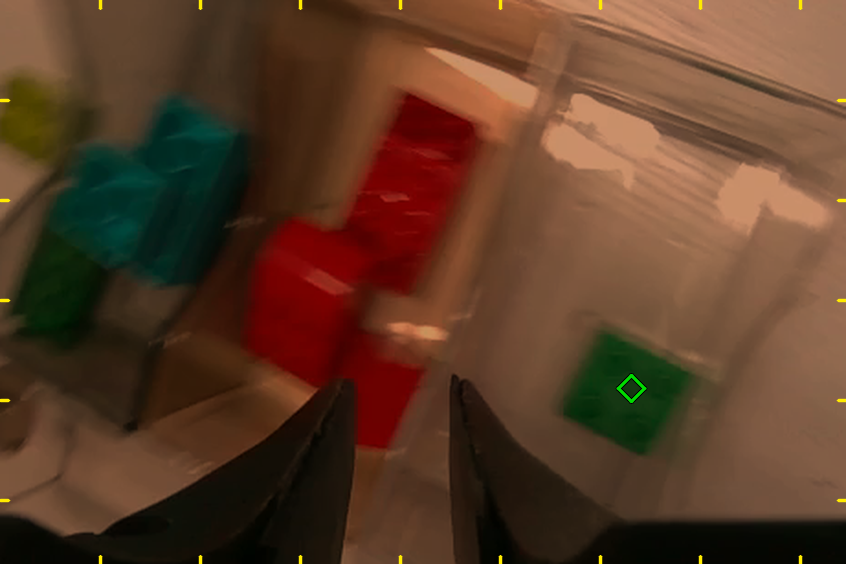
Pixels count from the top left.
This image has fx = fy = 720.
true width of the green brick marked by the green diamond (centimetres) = 3.2
